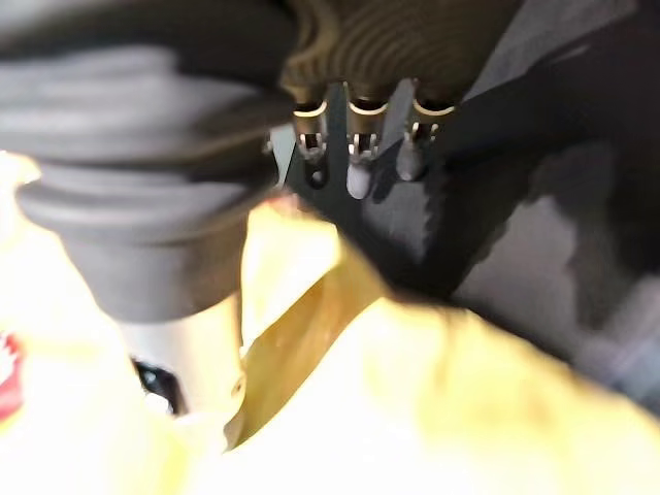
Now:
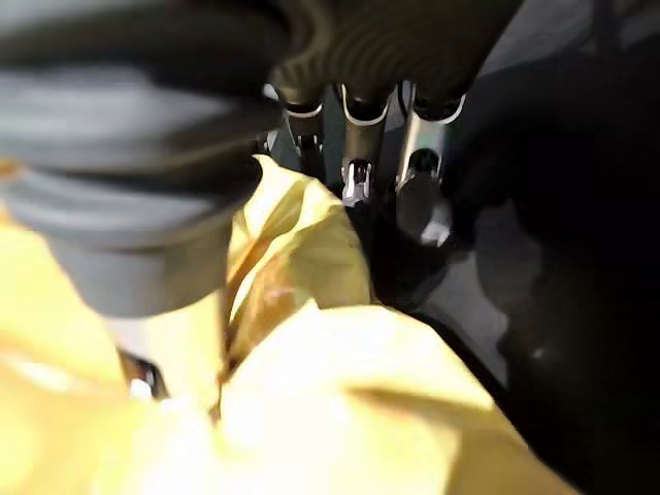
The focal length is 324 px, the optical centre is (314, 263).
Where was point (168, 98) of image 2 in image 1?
on the gripper
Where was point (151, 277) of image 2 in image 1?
on the gripper
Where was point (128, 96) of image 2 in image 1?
on the gripper
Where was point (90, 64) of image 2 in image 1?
on the gripper
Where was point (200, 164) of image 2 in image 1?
on the gripper
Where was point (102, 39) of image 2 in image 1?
on the gripper
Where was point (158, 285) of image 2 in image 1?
on the gripper
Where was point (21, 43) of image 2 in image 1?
on the gripper
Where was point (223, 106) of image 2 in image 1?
on the gripper
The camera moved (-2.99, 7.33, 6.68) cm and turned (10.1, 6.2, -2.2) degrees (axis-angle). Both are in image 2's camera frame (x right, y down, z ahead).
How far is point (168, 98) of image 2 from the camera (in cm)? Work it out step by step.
In image 1: it moves with the camera, so can't triangulate
Depth by eye ≈ 5.5 cm
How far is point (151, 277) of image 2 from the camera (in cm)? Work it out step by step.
In image 1: it moves with the camera, so can't triangulate
Depth by eye ≈ 8.3 cm
